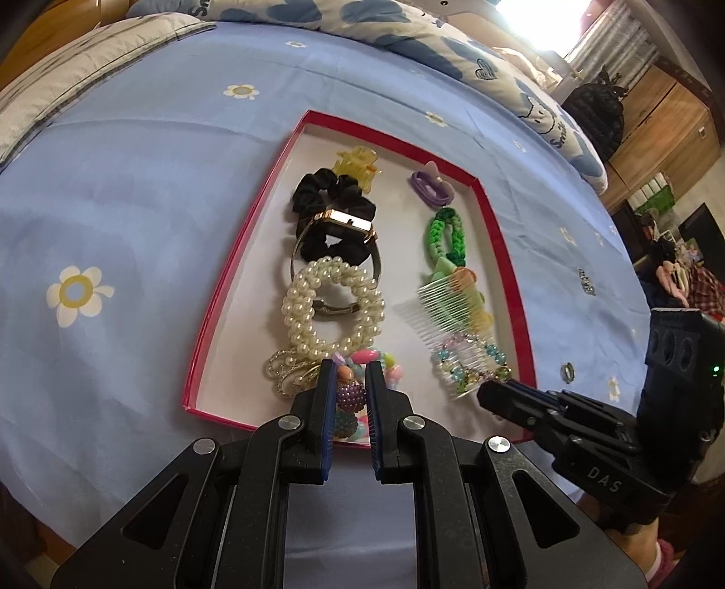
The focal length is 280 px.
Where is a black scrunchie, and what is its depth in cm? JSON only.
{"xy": [345, 197], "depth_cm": 19.7}
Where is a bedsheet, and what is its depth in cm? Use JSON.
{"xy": [127, 201], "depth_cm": 14.9}
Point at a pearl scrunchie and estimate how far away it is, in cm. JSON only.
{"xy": [298, 311], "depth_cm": 13.9}
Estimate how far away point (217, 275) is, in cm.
15.2
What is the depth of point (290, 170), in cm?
21.6
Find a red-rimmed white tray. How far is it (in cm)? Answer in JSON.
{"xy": [230, 389], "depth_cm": 12.4}
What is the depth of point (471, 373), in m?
0.165
